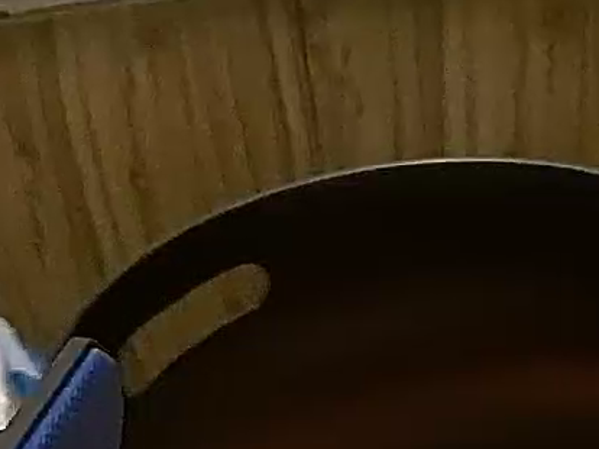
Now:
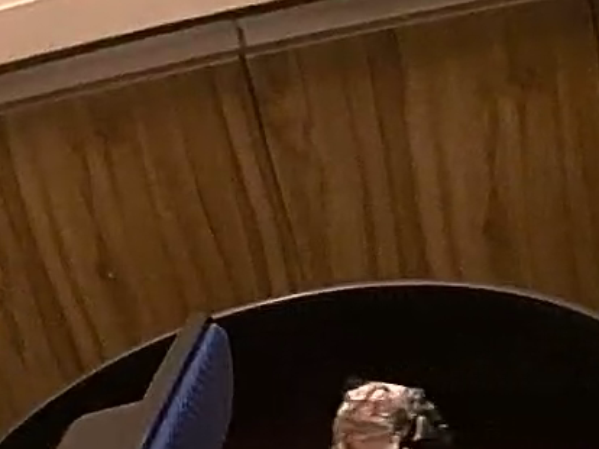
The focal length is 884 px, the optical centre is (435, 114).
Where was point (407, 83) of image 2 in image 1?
[445, 18]
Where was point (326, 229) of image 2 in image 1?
[355, 150]
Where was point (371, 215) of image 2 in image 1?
[399, 140]
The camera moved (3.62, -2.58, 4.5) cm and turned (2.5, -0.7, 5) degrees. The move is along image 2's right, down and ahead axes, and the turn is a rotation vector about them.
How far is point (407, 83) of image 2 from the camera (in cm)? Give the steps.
In image 1: (445, 18)
Lens distortion: small
With the camera's turn undone = (445, 18) rotated by (-2.5, 0.7, -5) degrees = (449, 56)
Shift in x = 449 - 407 = 42 px
Pixels from centre = 449 - 435 = 14 px
Depth = (focal length * move right - pixels from centre * move ahead) / shift = (884 * 3.62 - 14 * 4.5) / 42 = (3200.08 - 63) / 42 = 3137.08 / 42 = 74.7 cm
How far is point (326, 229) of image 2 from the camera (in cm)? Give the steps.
In image 1: (355, 150)
Lens distortion: small
With the camera's turn undone = (355, 150) rotated by (-2.5, 0.7, -5) degrees = (371, 195)
Shift in x = 371 - 326 = 45 px
Pixels from centre = 371 - 435 = -64 px
Depth = (focal length * move right - pixels from centre * move ahead) / shift = (884 * 3.62 - (-64) * 4.5) / 45 = (3200.08 - (-288)) / 45 = 3488.08 / 45 = 77.5 cm
